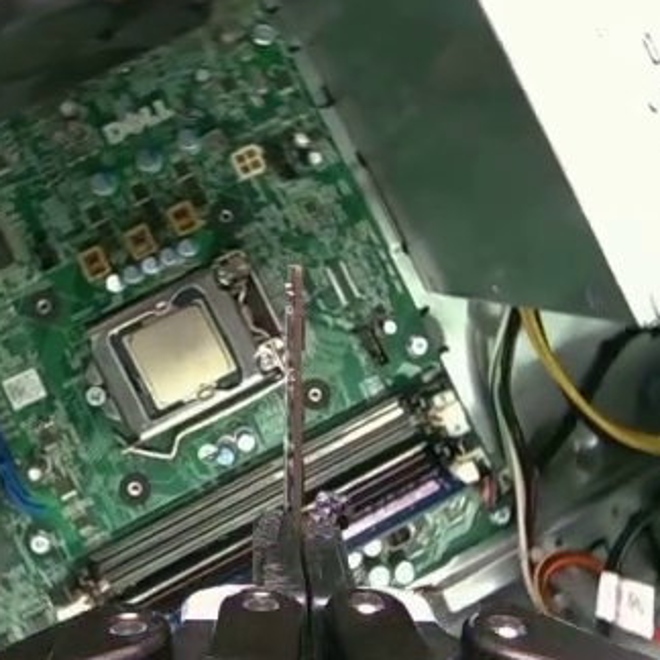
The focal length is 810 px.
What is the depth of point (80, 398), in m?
0.298
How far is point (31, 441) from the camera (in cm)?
29.6
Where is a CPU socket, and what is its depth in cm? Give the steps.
Position in the image: (176, 353)
Opposite edges: (107, 391), (270, 307)
Apparent size = sqrt((270 - 107)^2 + (391 - 307)^2) = 183 px
Real size: about 6.7 cm
Depth = focal length * real size / apparent size = 810 * 6.7 / 183 = 29.7 cm
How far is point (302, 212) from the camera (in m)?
0.307
